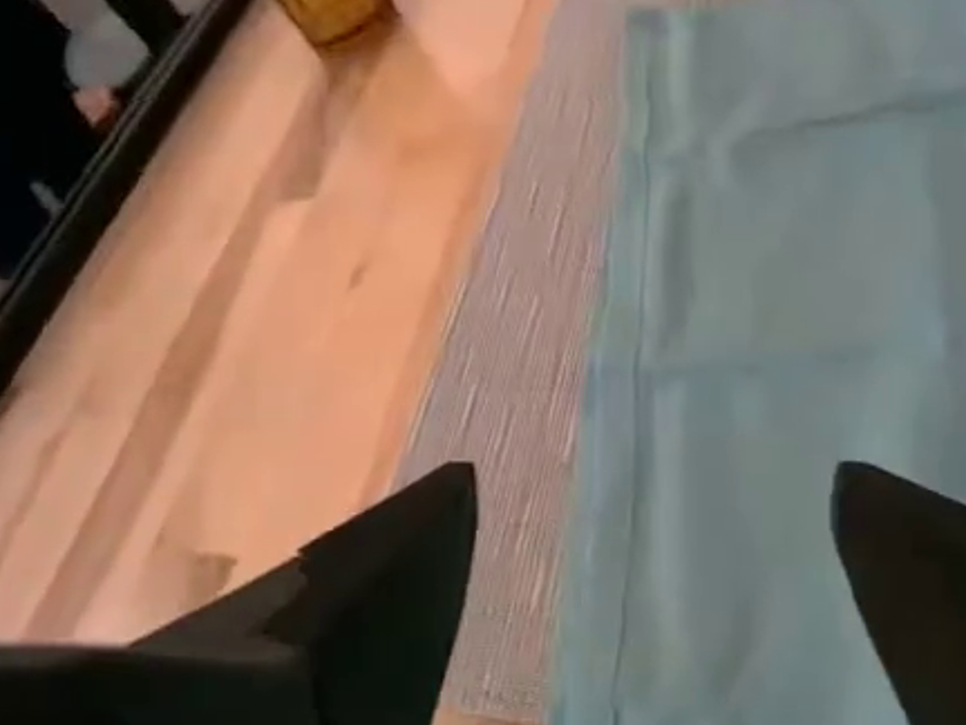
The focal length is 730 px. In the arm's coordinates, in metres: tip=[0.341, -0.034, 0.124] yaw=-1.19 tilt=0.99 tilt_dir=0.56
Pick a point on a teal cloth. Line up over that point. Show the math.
Teal cloth: pixel (953, 271)
Spot straight below the gripper: (741, 681)
Gap right in the picture: about 0.092 m
Gap up in the picture: about 0.129 m
Picture right, in the arm's axes = (cos(yaw), sin(yaw)) = (cos(-1.19), sin(-1.19)) = (0.372, -0.928)
Picture up, in the arm's axes = (-sin(yaw), cos(yaw)) = (0.928, 0.372)
Move = gap right * picture right + gap up * picture up = 0.092 * (0.372, -0.928) + 0.129 * (0.928, 0.372) = (0.154, -0.037) m
Goal = tip + move = (0.341, -0.034) + (0.154, -0.037) = (0.495, -0.071) m
Length of the move = sqrt(0.154^2 + (-0.037)^2) = 0.158 m
Lined up to begin with (within 0.02 m)? 0.158 >= 0.02, so no
